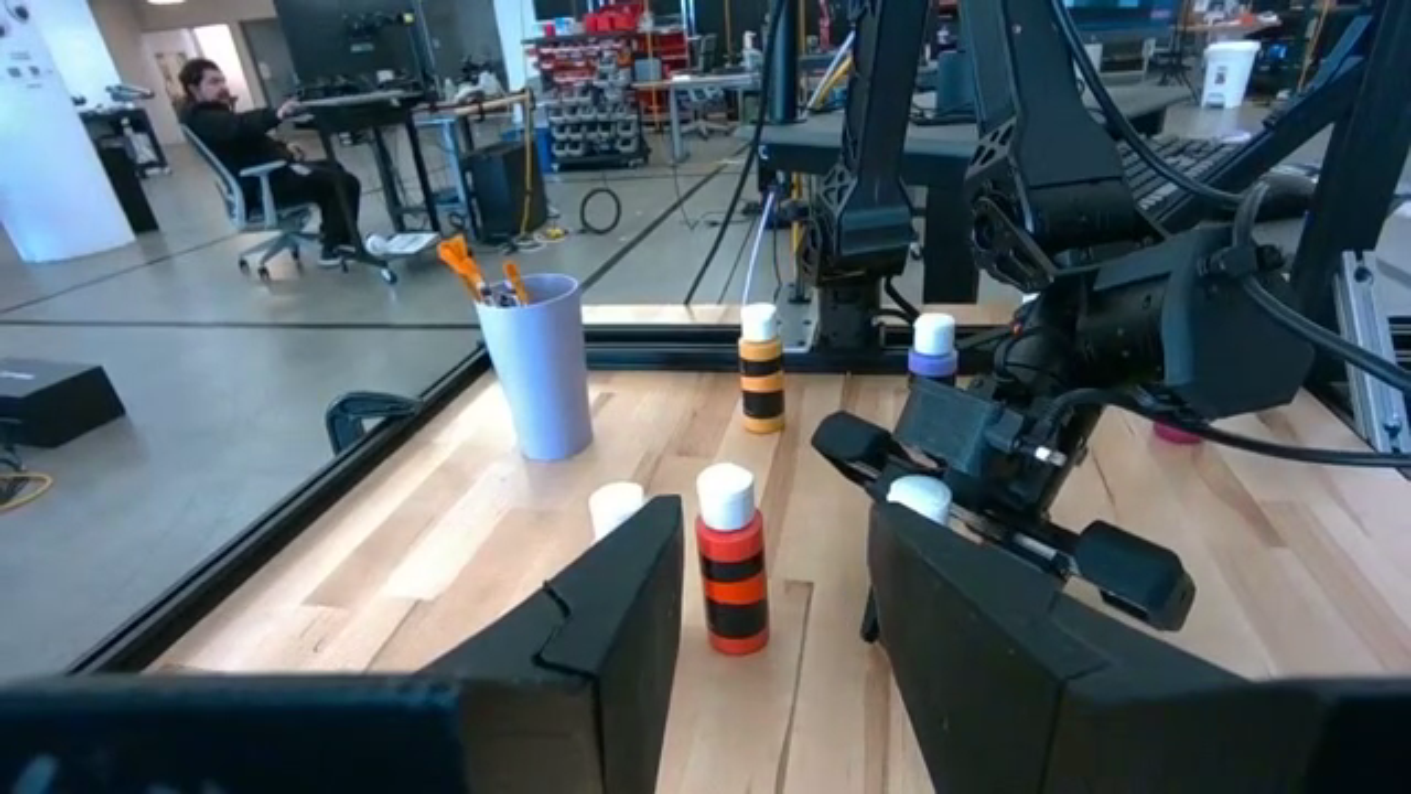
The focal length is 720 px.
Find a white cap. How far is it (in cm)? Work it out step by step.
Position in the image: (728, 481)
Edges: (726, 464), (726, 530)
Size in pixels = 530 - 464 = 66 px
Real size ≈ 3.1 cm
Depth = focal length * real size / size in pixels = 720 * 3.1 / 66 = 33.8 cm
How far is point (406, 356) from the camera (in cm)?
305.9
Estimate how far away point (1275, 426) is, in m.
0.52
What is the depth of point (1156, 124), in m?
1.10
